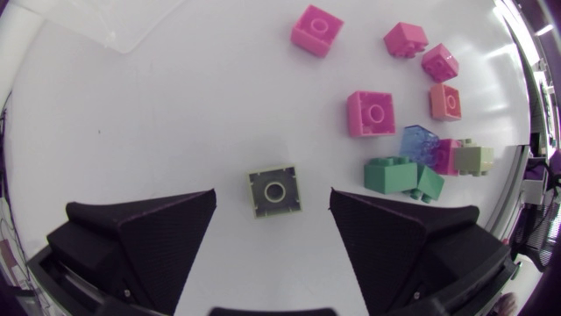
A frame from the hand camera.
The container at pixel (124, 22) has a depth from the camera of 0.15 meters.
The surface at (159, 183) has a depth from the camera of 0.14 meters.
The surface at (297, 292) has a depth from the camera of 0.14 meters.
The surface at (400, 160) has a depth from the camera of 0.12 meters.
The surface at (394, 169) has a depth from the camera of 0.12 meters.
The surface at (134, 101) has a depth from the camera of 0.15 meters.
